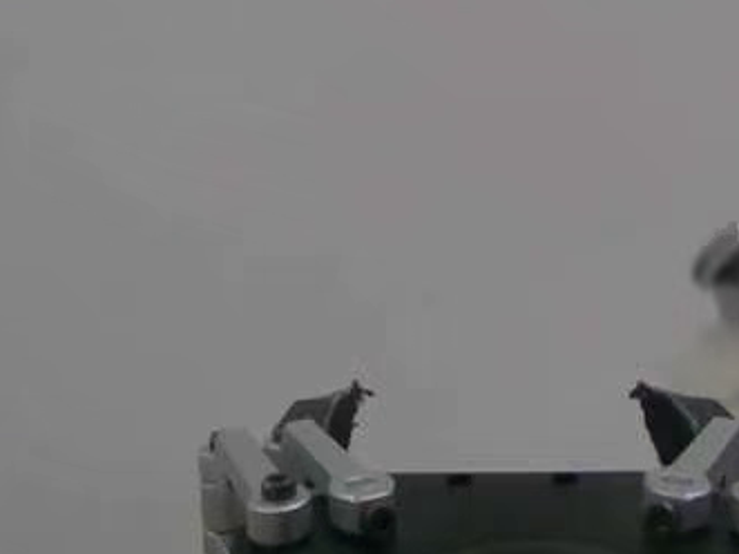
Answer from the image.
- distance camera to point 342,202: 0.63 m.
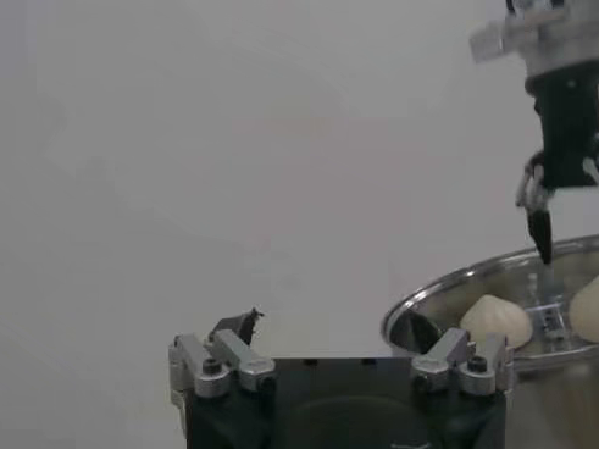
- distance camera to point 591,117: 0.34 m.
